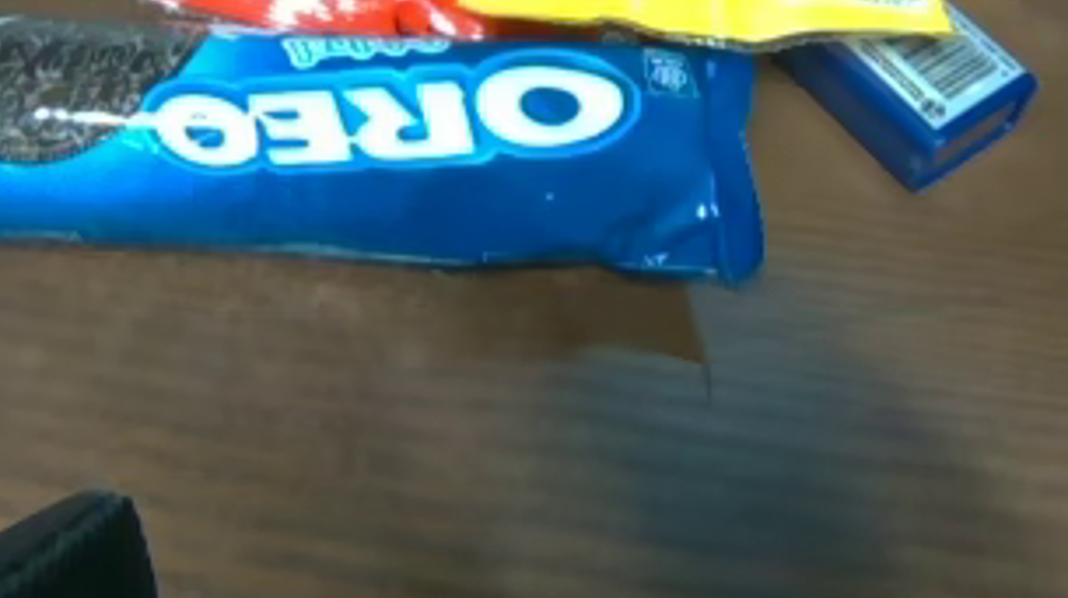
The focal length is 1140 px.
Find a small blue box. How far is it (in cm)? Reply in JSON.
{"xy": [922, 96], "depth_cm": 26.3}
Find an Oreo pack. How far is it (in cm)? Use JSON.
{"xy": [36, 131], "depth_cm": 20.2}
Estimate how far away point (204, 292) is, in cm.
23.1
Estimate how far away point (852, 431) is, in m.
0.23
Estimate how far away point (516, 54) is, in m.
0.23
